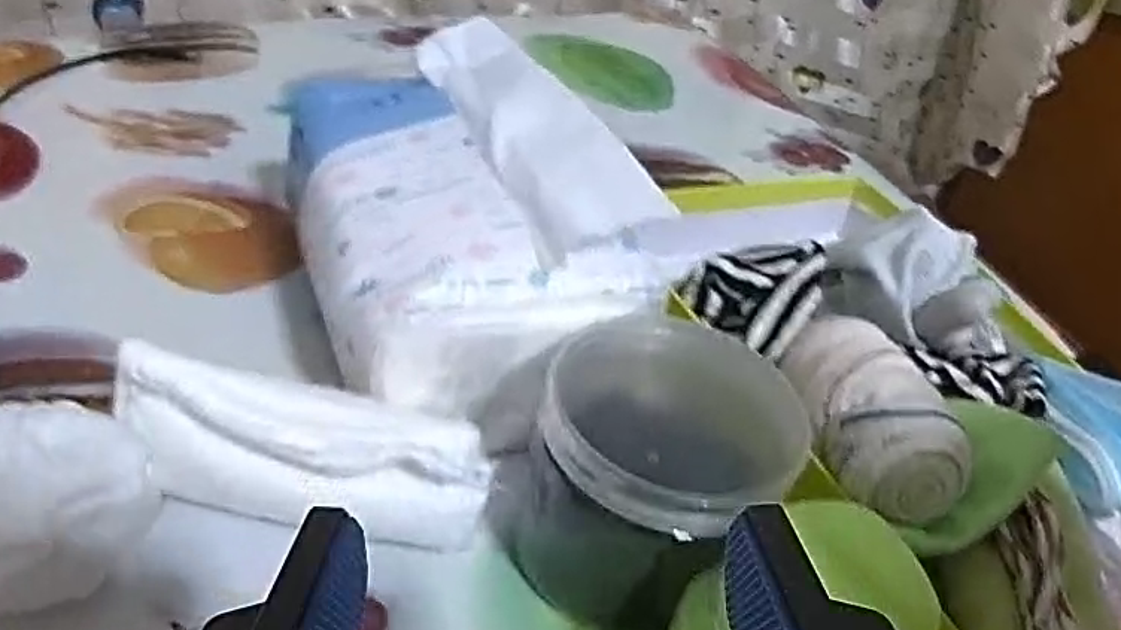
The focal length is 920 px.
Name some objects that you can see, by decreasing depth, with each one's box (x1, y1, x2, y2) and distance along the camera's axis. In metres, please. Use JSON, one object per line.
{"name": "crumpled white cloth", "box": [827, 209, 997, 346], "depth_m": 0.312}
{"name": "diaper package", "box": [289, 79, 666, 453], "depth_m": 0.240}
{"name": "rolled sock", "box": [780, 316, 973, 526], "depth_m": 0.239}
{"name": "folded white towel", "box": [115, 340, 492, 548], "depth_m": 0.223}

